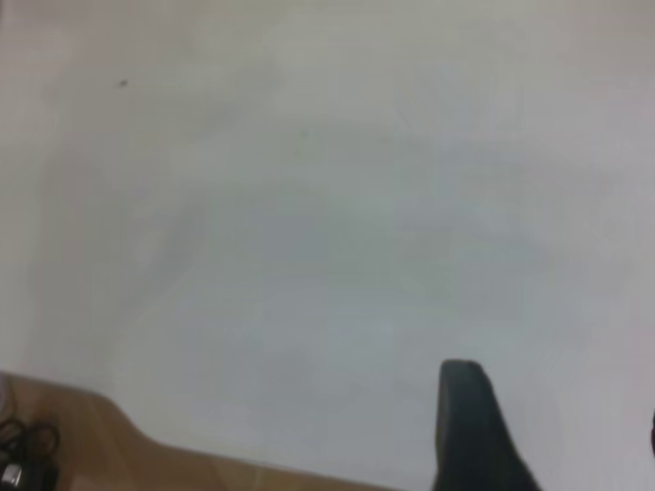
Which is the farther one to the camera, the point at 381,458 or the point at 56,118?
the point at 56,118

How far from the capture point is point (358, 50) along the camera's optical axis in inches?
21.39

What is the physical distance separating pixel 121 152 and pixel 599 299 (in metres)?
0.379

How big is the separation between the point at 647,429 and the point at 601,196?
0.174m

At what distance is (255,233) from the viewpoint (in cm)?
47.1

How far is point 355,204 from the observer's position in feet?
1.577

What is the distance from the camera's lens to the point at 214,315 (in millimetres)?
444

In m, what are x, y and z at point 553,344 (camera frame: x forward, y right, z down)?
(0.434, 0.160, 0.065)

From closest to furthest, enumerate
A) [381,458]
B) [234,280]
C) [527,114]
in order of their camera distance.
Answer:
1. [381,458]
2. [234,280]
3. [527,114]

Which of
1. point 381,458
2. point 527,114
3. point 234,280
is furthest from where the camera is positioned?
point 527,114

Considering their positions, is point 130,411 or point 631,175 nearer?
point 130,411

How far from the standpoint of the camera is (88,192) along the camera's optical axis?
1.594ft

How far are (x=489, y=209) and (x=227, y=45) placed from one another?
0.872 ft

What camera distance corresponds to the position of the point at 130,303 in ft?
1.469

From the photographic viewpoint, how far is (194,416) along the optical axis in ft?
1.359

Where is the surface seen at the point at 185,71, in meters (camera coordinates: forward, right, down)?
(0.535, -0.116, -0.154)

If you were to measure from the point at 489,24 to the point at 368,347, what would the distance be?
0.316m

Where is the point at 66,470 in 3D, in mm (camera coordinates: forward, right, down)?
(1353, -551, 473)

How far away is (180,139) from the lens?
1.660 ft

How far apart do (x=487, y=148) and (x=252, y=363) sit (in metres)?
0.252

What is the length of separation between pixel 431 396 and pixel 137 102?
0.333 metres

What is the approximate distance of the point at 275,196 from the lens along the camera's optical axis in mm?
484

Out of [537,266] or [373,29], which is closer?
[537,266]
